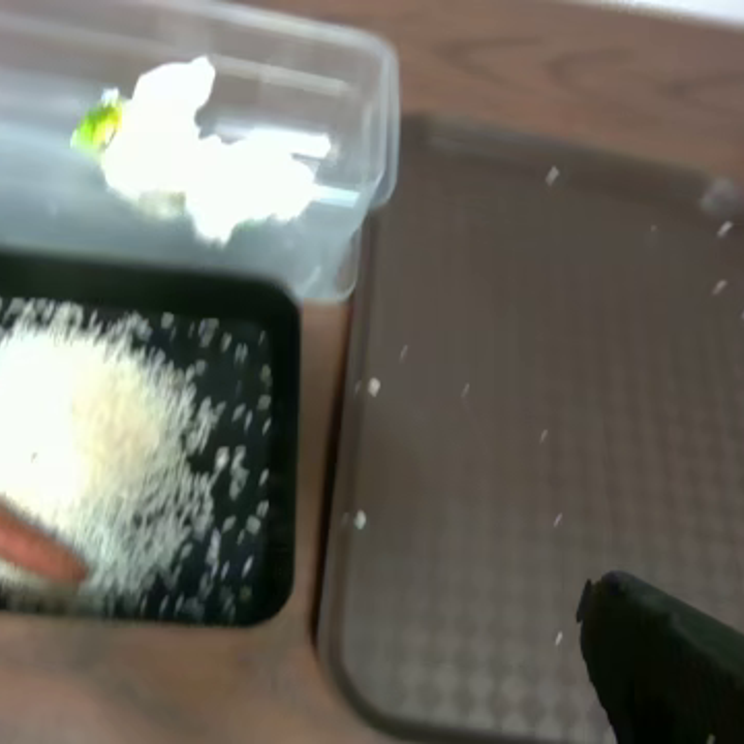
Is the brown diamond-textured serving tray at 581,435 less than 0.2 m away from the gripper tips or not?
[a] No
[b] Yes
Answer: [a] No
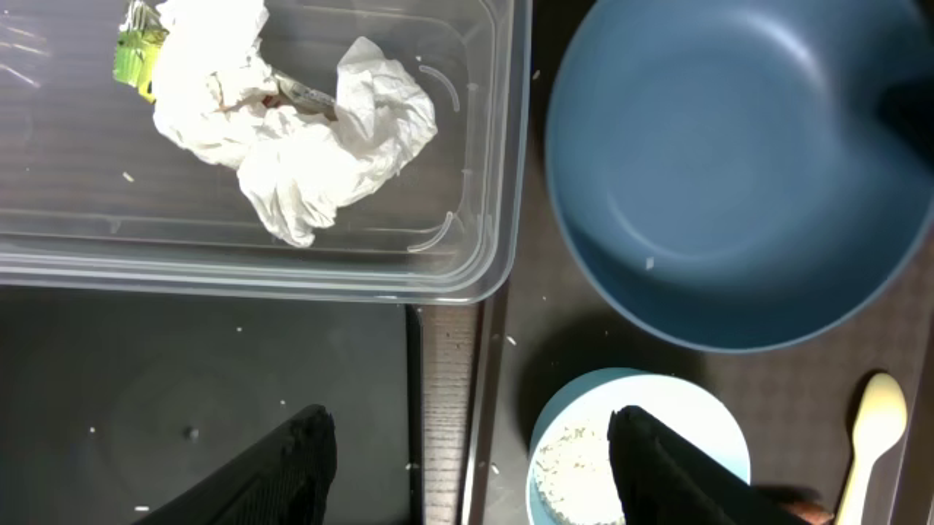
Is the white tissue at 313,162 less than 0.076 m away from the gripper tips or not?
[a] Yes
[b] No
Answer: [b] No
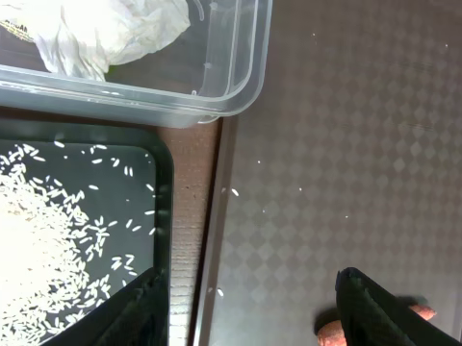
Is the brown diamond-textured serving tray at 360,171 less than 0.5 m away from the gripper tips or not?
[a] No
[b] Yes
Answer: [b] Yes
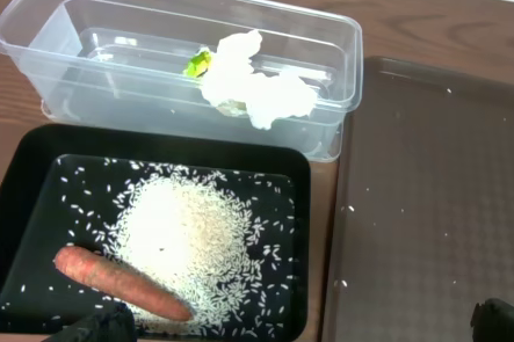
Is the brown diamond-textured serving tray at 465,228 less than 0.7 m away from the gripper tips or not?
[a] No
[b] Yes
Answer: [b] Yes
